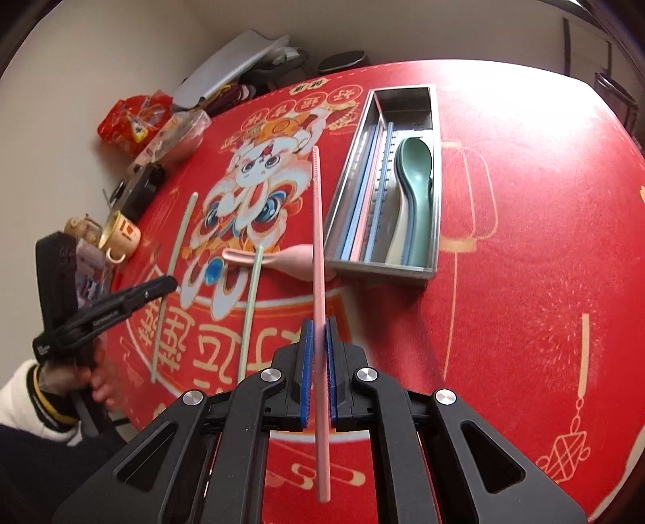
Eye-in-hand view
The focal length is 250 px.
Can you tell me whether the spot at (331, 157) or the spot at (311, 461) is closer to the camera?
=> The spot at (311, 461).
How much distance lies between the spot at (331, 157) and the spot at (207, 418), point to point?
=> 31.9 centimeters.
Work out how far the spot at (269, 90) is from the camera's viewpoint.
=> 92.3 centimeters.
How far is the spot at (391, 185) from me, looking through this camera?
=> 25.1 centimeters.
